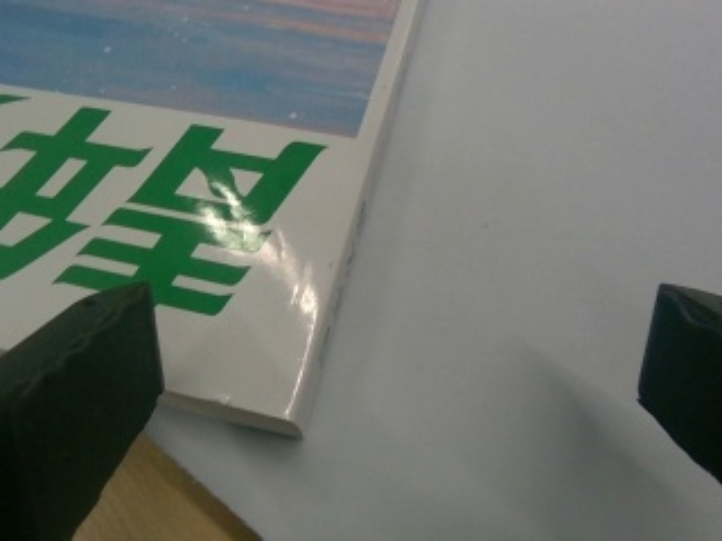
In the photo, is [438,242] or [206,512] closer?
[206,512]

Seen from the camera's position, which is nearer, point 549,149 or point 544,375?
point 544,375

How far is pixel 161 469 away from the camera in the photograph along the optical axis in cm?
10.4

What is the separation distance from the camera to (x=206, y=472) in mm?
104

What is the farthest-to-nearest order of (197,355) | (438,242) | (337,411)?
(438,242) → (337,411) → (197,355)

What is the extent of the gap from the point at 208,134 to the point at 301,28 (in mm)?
50

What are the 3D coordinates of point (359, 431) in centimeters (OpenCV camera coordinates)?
(0.0, 3.5, 10.8)

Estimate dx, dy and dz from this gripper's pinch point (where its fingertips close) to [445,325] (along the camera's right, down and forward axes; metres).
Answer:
(0.013, 0.007, 0.007)

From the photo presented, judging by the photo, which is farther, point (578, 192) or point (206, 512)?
point (578, 192)

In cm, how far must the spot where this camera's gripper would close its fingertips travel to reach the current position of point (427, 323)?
1.3

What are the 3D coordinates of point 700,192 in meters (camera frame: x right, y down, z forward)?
(0.096, -0.022, 0.138)

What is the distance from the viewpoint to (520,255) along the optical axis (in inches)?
5.08

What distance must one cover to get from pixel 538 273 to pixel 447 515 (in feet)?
0.204

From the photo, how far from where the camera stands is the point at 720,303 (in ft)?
0.245

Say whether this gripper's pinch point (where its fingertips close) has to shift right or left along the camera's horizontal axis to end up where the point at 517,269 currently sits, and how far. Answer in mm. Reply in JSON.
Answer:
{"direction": "right", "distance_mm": 33}

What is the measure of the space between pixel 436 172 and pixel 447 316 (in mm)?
46

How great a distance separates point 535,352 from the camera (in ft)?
0.380

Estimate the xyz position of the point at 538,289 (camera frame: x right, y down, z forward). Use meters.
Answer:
(0.045, 0.005, 0.124)

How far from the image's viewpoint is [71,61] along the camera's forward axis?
0.147 meters

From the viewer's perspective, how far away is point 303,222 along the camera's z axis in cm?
11.7

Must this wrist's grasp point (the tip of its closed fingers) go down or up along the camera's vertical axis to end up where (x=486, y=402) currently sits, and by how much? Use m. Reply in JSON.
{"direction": "down", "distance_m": 0.023}

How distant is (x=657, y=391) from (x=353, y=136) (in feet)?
0.296

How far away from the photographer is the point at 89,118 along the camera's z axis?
0.444 ft

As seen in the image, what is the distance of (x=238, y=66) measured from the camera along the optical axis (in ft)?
0.474

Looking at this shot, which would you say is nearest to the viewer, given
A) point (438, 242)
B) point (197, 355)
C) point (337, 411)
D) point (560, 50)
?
point (197, 355)
